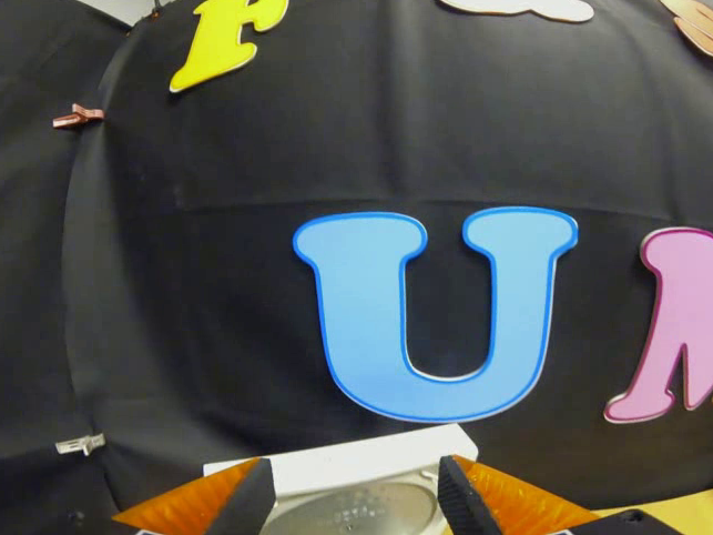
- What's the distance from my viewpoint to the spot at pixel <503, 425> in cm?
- 39.7 cm.
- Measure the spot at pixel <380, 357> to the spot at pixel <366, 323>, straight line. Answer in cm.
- 5.3 cm.
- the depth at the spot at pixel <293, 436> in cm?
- 50.6 cm.
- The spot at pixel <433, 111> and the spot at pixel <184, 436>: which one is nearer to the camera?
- The spot at pixel <433, 111>.
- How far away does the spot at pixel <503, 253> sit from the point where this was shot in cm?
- 35.8 cm.
